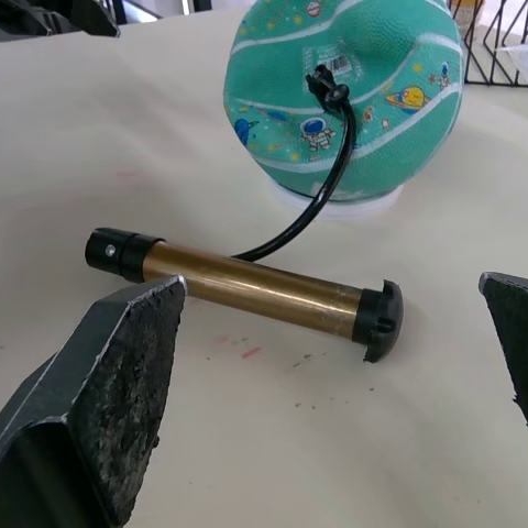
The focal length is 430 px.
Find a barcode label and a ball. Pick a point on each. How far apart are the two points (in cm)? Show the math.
Barcode label: pixel (340, 65), depth ≈ 29.1 cm
Ball: pixel (396, 52), depth ≈ 25.6 cm
Difference in the image plane ≈ 3.1 cm
Depth difference = 29.1 - 25.6 = 3.5 cm
Total distance = sqrt(difference in the image plane^2 + depth difference^2) = sqrt(3.1^2 + 3.5^2) = 4.7 cm
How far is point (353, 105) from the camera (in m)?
0.272
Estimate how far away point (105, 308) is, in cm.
7.3
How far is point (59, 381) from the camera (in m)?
0.059
